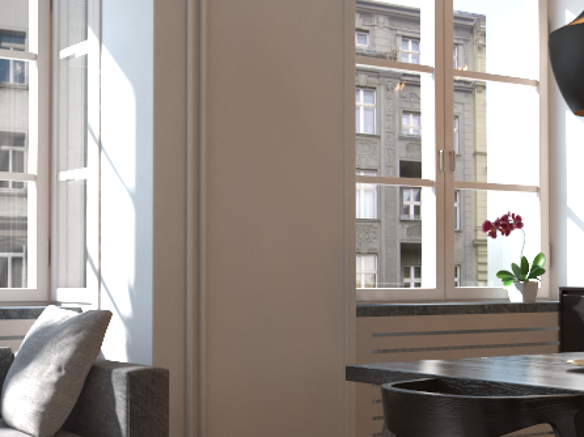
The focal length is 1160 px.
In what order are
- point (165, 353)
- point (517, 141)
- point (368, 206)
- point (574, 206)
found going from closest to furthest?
point (165, 353) < point (574, 206) < point (517, 141) < point (368, 206)

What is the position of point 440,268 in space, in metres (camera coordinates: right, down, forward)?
(0.69, 0.23, 5.39)

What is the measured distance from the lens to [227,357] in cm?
444

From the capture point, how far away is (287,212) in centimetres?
463

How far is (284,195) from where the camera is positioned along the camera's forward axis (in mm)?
4628

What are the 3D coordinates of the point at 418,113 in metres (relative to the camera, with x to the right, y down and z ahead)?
(6.53, -5.44, 60.22)

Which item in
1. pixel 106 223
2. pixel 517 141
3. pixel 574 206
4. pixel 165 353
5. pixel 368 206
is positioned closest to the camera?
pixel 165 353

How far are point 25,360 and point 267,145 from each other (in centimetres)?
134

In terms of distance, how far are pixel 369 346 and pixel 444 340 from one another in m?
0.42

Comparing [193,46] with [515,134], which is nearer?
[193,46]

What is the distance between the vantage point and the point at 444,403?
8.73ft

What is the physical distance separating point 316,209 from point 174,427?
3.47 feet

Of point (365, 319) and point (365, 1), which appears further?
point (365, 1)

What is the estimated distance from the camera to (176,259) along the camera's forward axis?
4.33 metres

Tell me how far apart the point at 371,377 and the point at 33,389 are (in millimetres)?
1119

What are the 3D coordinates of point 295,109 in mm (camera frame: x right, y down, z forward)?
(12, -440, 4674)

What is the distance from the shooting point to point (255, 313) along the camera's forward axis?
14.8 feet

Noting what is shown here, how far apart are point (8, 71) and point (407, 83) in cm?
2028

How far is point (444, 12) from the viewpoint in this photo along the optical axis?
547 centimetres

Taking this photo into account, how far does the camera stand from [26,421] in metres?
3.63

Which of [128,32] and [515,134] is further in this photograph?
[515,134]

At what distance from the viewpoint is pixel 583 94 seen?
128 inches

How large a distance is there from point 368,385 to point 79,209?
84.1 ft
